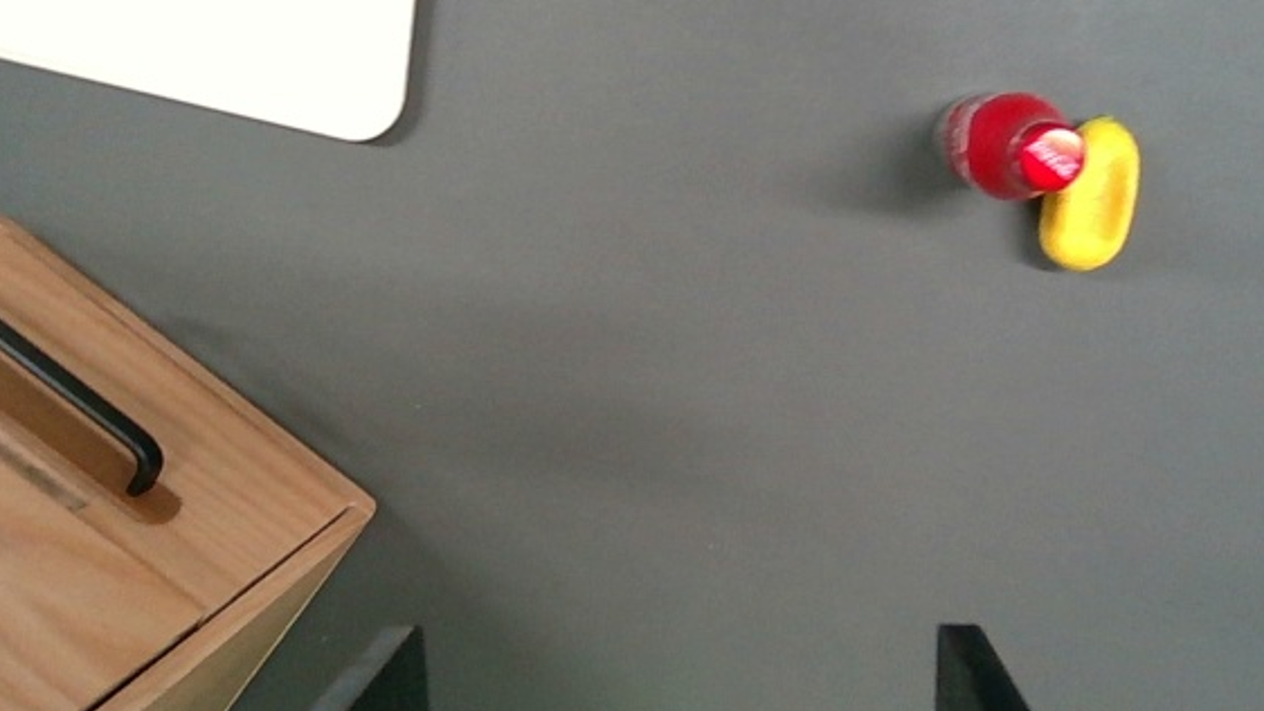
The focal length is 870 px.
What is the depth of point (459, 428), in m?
0.600
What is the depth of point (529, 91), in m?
0.533
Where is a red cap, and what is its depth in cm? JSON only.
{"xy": [1046, 151], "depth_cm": 34.8}
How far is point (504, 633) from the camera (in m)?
0.640
